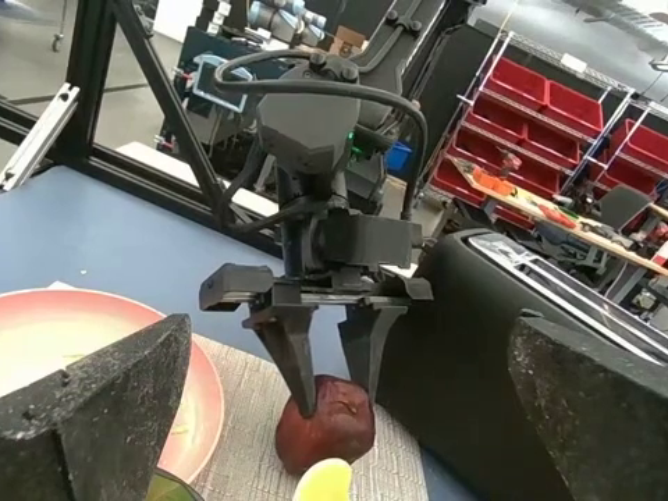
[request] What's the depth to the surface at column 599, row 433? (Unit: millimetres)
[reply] 80 millimetres, roughly.
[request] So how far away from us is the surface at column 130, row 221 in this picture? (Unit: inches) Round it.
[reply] About 20 inches.
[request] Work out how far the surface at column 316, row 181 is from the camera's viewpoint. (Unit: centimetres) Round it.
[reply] The surface at column 316, row 181 sits about 32 centimetres away.
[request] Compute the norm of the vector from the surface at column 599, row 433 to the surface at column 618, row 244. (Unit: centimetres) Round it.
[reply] Somewhere around 337 centimetres.
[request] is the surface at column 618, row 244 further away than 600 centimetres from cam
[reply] nope
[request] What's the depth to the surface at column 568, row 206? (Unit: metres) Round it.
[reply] That's 3.41 metres.
